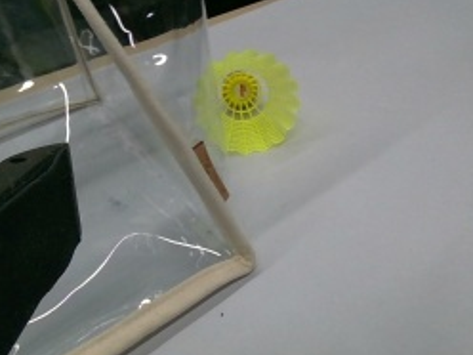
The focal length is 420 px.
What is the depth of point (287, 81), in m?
0.262
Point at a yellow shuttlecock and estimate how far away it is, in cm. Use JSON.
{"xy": [246, 102], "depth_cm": 27.3}
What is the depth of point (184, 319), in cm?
17.2
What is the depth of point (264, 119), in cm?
27.1
